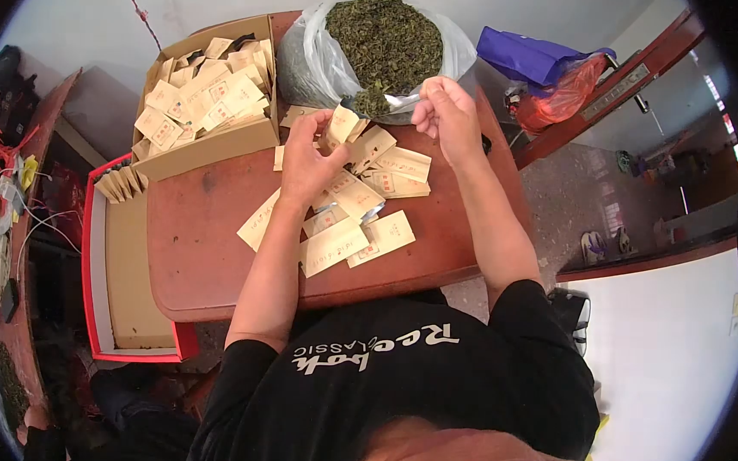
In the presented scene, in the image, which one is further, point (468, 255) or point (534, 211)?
point (534, 211)

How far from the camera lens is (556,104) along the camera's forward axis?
461 mm

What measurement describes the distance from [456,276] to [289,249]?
0.285 meters

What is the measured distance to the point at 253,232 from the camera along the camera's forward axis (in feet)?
1.249

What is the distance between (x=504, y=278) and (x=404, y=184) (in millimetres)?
217

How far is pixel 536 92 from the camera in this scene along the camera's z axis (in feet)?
1.637

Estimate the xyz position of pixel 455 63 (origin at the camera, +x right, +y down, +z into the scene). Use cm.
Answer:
(15.2, -28.3, 36.8)

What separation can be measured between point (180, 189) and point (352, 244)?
0.331 meters

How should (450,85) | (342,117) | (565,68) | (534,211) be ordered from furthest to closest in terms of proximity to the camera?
1. (534,211)
2. (565,68)
3. (342,117)
4. (450,85)

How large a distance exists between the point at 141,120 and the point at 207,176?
0.185m

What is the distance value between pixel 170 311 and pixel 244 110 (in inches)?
14.73

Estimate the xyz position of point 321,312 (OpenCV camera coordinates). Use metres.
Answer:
(-0.075, 0.129, 0.399)

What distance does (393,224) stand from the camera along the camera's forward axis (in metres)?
0.408

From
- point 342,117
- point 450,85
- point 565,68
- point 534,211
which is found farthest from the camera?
point 534,211

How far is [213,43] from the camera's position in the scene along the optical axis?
1.283ft

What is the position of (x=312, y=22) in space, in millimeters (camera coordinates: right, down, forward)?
(-92, -364, 348)

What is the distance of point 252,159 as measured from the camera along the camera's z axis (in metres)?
0.413

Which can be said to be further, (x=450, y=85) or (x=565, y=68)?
(x=565, y=68)

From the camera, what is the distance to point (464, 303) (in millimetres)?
1212

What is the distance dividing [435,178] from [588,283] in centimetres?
150.4

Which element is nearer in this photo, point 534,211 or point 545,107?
point 545,107

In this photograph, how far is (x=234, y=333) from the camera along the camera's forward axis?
310 mm

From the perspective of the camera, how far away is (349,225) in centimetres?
38.5
